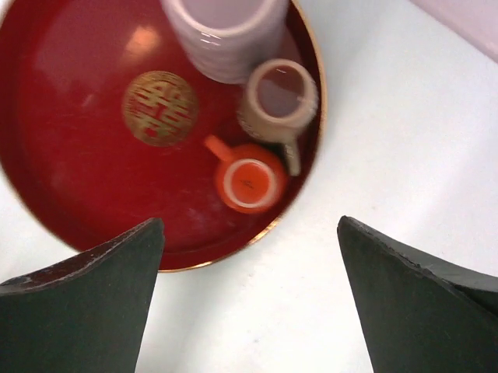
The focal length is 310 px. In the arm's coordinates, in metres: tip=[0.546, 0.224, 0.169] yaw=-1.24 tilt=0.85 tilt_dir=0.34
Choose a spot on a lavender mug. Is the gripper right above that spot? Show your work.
Lavender mug: pixel (226, 39)
Spot straight below the gripper: (253, 205)
Gap right in the picture ~ -0.017 m
Gap up in the picture ~ 0.113 m
Picture right, in the arm's axes = (cos(yaw), sin(yaw)) = (cos(-1.24), sin(-1.24)) = (0.325, -0.946)
Picture up, in the arm's axes = (-sin(yaw), cos(yaw)) = (0.946, 0.325)
Move = gap right * picture right + gap up * picture up = -0.017 * (0.325, -0.946) + 0.113 * (0.946, 0.325) = (0.101, 0.053) m
Target = tip + move = (0.546, 0.224) + (0.101, 0.053) = (0.647, 0.277) m
Length of the move = sqrt(0.101**2 + 0.053**2) = 0.114 m
Lined up (within 0.02 m)? 0.114 >= 0.02, so no
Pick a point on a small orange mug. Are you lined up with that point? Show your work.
Small orange mug: pixel (247, 183)
Spot straight below the gripper: (253, 205)
Gap right in the picture ~ -0.005 m
Gap up in the picture ~ 0.017 m
Picture right, in the arm's axes = (cos(yaw), sin(yaw)) = (cos(-1.24), sin(-1.24)) = (0.325, -0.946)
Picture up, in the arm's axes = (-sin(yaw), cos(yaw)) = (0.946, 0.325)
Move = gap right * picture right + gap up * picture up = -0.005 * (0.325, -0.946) + 0.017 * (0.946, 0.325) = (0.014, 0.010) m
Target = tip + move = (0.546, 0.224) + (0.014, 0.010) = (0.560, 0.234) m
Length of the move = sqrt(0.014**2 + 0.010**2) = 0.017 m
Lined up (within 0.02 m)? 0.017 < 0.02, so yes
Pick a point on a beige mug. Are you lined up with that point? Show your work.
Beige mug: pixel (276, 97)
Spot straight below the gripper: (253, 205)
Gap right in the picture ~ 0.016 m
Gap up in the picture ~ 0.075 m
Picture right, in the arm's axes = (cos(yaw), sin(yaw)) = (cos(-1.24), sin(-1.24)) = (0.325, -0.946)
Picture up, in the arm's axes = (-sin(yaw), cos(yaw)) = (0.946, 0.325)
Move = gap right * picture right + gap up * picture up = 0.016 * (0.325, -0.946) + 0.075 * (0.946, 0.325) = (0.076, 0.009) m
Target = tip + move = (0.546, 0.224) + (0.076, 0.009) = (0.622, 0.233) m
Length of the move = sqrt(0.076**2 + 0.009**2) = 0.077 m
Lined up (within 0.02 m)? 0.077 >= 0.02, so no
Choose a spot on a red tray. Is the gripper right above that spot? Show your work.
Red tray: pixel (70, 155)
Spot straight below the gripper: (253, 205)
Gap right in the picture ~ -0.177 m
Gap up in the picture ~ 0.044 m
Picture right, in the arm's axes = (cos(yaw), sin(yaw)) = (cos(-1.24), sin(-1.24)) = (0.325, -0.946)
Picture up, in the arm's axes = (-sin(yaw), cos(yaw)) = (0.946, 0.325)
Move = gap right * picture right + gap up * picture up = -0.177 * (0.325, -0.946) + 0.044 * (0.946, 0.325) = (-0.016, 0.182) m
Target = tip + move = (0.546, 0.224) + (-0.016, 0.182) = (0.530, 0.406) m
Length of the move = sqrt((-0.016)**2 + 0.182**2) = 0.183 m
Lined up (within 0.02 m)? 0.183 >= 0.02, so no
